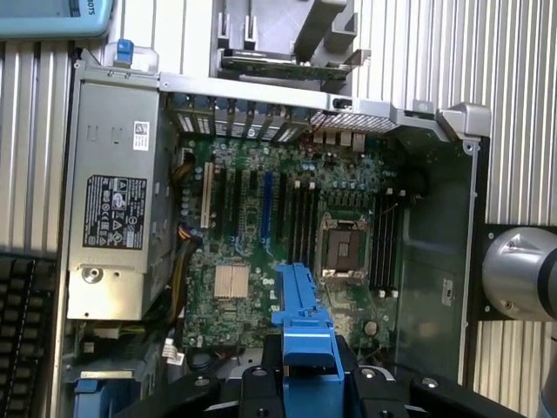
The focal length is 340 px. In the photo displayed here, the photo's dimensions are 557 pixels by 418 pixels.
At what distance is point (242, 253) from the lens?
1.539 ft

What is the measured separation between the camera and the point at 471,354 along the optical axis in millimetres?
363

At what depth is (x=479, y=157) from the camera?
0.363 m

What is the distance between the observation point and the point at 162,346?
0.401 metres

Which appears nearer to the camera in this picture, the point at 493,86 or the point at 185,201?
the point at 185,201

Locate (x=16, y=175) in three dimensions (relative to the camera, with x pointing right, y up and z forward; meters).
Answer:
(-0.342, 0.049, 0.443)

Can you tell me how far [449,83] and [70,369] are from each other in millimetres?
629

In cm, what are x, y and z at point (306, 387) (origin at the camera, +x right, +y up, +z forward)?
(0.8, -5.1, 10.0)

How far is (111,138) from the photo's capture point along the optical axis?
0.302 meters

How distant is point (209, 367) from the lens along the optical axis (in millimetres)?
463

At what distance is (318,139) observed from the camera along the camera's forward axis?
0.473m

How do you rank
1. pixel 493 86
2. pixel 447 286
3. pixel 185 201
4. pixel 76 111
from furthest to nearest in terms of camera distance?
pixel 493 86 > pixel 185 201 > pixel 447 286 > pixel 76 111

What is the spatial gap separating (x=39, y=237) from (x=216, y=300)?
0.812 ft

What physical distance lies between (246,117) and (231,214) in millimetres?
148

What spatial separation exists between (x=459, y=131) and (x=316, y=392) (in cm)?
34.8

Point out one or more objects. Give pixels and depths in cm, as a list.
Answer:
- motherboard (261,226): 47.3 cm

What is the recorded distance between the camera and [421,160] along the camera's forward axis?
0.470m

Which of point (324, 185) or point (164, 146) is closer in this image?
point (164, 146)
